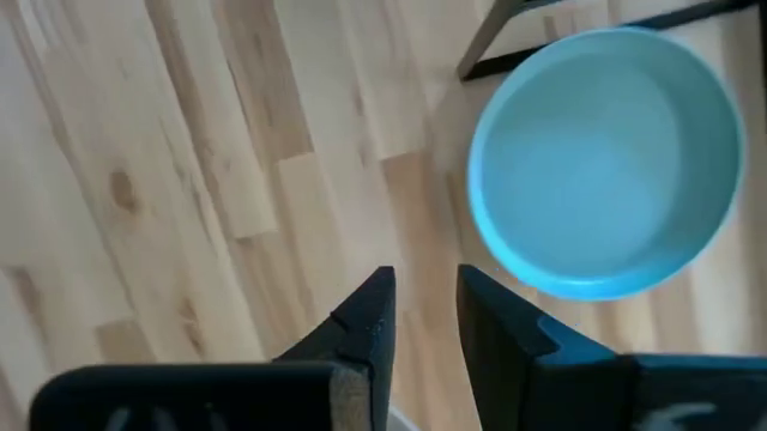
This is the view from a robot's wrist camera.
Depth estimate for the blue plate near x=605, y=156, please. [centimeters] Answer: 28.2
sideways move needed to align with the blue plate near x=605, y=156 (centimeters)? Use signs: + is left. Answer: -14.5
